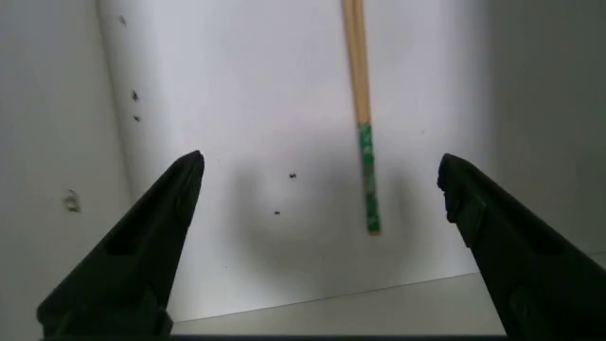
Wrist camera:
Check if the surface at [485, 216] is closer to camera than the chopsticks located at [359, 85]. yes
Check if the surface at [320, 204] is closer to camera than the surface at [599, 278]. no
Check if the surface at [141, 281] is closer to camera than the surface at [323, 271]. yes
